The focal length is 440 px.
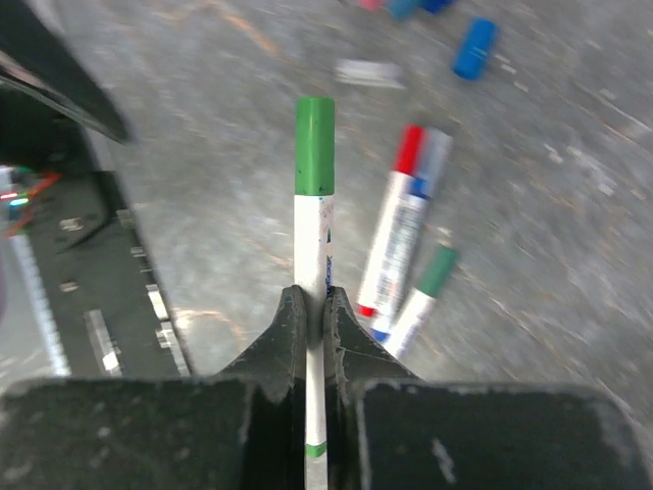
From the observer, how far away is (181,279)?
342mm

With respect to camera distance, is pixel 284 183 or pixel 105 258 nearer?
pixel 284 183

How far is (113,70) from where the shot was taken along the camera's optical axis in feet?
1.240

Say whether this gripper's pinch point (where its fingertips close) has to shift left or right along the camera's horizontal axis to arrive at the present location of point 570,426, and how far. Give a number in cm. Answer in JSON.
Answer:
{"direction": "right", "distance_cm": 2.1}

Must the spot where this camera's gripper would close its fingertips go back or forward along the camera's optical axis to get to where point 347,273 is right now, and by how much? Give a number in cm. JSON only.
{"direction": "forward", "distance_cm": 14.5}

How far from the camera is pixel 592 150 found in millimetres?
247

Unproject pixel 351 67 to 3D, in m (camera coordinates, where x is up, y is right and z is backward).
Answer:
(0.118, 0.017, -0.294)

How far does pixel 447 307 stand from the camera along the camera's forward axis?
0.271 metres

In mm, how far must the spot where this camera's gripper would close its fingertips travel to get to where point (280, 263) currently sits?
166

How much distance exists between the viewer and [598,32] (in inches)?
9.78

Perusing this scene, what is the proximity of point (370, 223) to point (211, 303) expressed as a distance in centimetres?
13.6

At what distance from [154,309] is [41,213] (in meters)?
0.146

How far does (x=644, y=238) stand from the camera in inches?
9.30

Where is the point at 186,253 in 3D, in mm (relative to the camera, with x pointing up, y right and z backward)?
(-7, -109, -342)

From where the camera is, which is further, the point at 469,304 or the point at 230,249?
the point at 230,249

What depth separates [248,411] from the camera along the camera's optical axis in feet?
0.121

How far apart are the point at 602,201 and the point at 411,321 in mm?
126

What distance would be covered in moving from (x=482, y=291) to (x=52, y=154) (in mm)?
358

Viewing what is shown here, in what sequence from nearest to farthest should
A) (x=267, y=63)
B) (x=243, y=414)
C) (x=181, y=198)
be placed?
1. (x=243, y=414)
2. (x=267, y=63)
3. (x=181, y=198)

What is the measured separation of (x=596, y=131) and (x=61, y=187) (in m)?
0.404

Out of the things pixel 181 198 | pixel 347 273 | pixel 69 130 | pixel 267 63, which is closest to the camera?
pixel 347 273

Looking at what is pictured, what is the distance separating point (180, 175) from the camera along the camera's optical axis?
0.347 meters

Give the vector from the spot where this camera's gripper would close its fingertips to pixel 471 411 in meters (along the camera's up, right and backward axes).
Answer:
(0.005, 0.014, 0.116)

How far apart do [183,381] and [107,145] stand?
0.396 m

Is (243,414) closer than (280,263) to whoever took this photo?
Yes

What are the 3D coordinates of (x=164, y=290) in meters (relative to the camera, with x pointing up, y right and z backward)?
(-0.036, -0.128, -0.347)

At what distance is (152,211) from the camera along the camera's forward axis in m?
0.355
